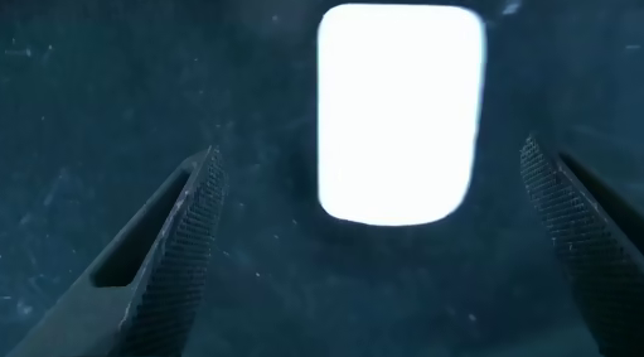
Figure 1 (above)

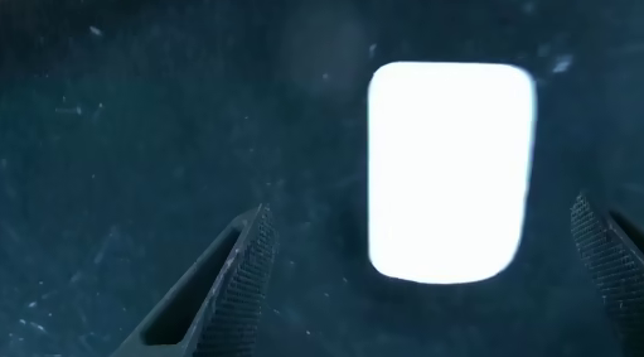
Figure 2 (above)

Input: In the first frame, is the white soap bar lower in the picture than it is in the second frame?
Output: no
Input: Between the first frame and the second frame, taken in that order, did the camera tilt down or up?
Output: up
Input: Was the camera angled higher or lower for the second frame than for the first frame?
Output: higher
